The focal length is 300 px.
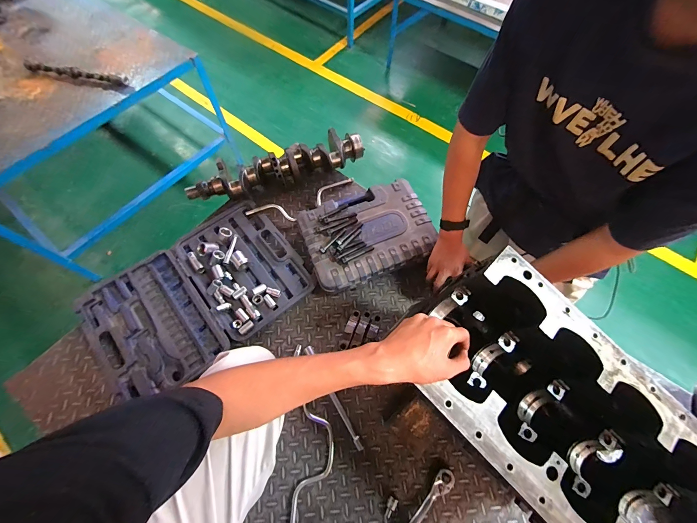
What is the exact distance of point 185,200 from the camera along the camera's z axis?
1.74 metres

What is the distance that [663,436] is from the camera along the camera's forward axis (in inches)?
16.58

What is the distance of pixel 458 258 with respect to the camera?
75.4cm

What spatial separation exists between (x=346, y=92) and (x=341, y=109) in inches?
4.73

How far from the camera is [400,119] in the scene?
2.17 metres

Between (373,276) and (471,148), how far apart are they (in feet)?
1.32

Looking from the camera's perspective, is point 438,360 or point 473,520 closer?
point 438,360

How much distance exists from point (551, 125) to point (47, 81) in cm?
179.9

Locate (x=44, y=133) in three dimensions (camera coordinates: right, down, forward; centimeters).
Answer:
(-112.2, -47.4, 109.5)

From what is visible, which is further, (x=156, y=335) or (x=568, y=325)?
(x=156, y=335)

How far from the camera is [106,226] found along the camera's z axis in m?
1.45

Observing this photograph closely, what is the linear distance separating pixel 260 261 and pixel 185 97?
194.1 cm

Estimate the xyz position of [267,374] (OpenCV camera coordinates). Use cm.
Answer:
(-10.2, 14.2, 37.2)

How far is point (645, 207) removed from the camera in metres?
0.48

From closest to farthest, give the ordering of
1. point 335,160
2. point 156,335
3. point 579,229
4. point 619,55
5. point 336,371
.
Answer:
point 336,371
point 619,55
point 579,229
point 156,335
point 335,160

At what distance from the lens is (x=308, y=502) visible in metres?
0.67

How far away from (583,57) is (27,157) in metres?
1.63

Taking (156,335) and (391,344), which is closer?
(391,344)

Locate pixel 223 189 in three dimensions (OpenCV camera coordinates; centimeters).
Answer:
(-40.0, -23.0, 94.4)

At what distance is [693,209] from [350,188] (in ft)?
2.61

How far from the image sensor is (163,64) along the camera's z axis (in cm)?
126.9

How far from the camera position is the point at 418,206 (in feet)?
2.94

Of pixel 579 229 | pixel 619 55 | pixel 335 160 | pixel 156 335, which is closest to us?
pixel 619 55
